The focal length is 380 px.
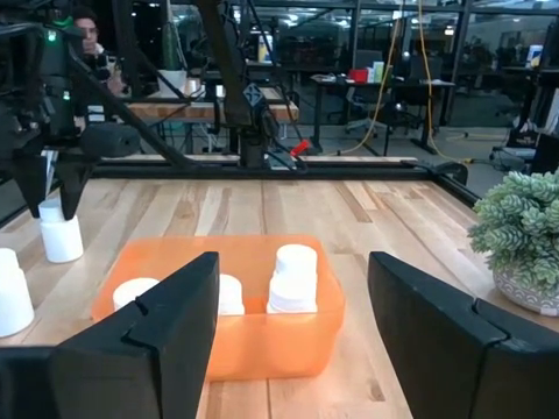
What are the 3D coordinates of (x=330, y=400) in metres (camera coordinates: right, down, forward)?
(0.038, 0.145, 0.288)

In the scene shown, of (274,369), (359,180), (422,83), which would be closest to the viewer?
(274,369)

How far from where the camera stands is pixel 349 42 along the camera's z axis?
375.0 centimetres

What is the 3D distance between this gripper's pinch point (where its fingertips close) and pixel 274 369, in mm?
216

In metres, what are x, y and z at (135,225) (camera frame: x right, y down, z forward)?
(-0.216, 0.023, 0.559)

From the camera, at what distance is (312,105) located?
389.8 cm

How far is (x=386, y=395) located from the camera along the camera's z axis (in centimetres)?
29.5

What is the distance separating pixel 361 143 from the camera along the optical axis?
12.625ft

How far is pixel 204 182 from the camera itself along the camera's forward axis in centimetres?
75.0

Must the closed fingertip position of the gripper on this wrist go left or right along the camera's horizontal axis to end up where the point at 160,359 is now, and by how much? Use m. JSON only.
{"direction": "left", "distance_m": 0.027}

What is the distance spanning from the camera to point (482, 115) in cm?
404.5

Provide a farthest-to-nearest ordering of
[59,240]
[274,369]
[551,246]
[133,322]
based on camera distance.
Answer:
[59,240] → [551,246] → [274,369] → [133,322]

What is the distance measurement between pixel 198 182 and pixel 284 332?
521 millimetres

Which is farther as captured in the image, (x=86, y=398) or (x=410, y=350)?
(x=410, y=350)

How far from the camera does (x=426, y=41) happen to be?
3.761 m

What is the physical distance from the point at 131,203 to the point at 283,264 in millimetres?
431

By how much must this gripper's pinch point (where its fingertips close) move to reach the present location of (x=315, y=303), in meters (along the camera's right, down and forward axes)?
(0.020, 0.054, 0.183)

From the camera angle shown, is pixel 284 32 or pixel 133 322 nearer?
pixel 133 322

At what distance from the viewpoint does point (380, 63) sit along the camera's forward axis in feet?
11.532

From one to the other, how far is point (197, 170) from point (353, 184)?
1.038 ft

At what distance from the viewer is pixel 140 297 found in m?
0.078

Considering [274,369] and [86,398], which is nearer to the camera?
[86,398]

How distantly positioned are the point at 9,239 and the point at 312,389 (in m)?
0.453

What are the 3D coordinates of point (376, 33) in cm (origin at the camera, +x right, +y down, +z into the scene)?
(95.1, -173.0, 372.5)

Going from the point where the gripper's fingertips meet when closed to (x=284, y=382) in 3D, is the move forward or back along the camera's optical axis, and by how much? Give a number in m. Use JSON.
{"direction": "forward", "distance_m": 0.192}

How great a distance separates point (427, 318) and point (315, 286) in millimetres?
224

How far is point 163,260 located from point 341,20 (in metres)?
3.888
